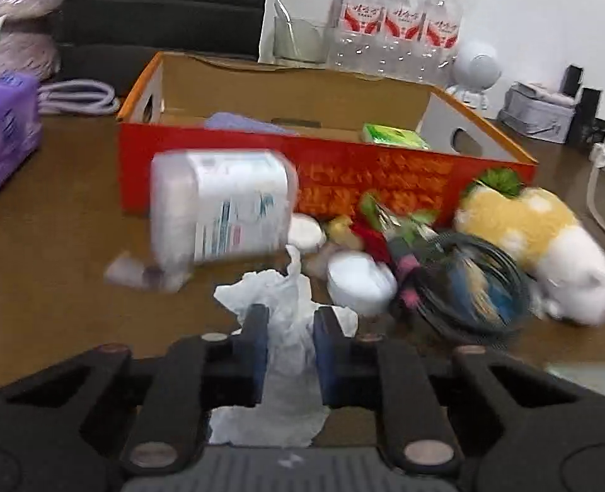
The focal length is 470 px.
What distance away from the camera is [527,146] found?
667mm

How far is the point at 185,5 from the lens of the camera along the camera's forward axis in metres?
0.505

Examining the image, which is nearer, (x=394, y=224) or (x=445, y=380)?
(x=445, y=380)

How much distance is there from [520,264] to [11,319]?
33.8 centimetres

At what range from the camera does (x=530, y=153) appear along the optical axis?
637mm

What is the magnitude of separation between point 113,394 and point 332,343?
5.1cm

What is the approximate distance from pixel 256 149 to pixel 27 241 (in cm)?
16.8

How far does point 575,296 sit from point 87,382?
0.309 m

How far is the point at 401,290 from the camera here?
27.5 cm

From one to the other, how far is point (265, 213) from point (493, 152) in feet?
0.841

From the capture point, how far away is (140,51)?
0.523 metres

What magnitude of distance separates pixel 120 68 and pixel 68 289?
1.250ft

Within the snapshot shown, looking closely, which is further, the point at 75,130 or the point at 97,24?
the point at 97,24

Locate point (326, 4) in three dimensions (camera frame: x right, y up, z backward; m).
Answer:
(0.037, 0.355, -0.631)

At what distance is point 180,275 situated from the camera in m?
0.278

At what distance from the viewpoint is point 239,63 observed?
488mm

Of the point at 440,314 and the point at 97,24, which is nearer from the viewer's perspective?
the point at 440,314

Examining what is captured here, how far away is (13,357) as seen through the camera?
20.0cm

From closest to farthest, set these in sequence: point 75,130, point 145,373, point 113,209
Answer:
point 145,373 → point 113,209 → point 75,130

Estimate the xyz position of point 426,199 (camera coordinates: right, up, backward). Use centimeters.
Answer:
(9.6, 3.5, -35.6)

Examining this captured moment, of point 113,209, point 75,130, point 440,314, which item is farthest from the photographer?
point 75,130

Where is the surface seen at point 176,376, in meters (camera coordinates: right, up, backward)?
(-0.023, -0.024, -0.083)

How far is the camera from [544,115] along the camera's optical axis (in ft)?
2.280
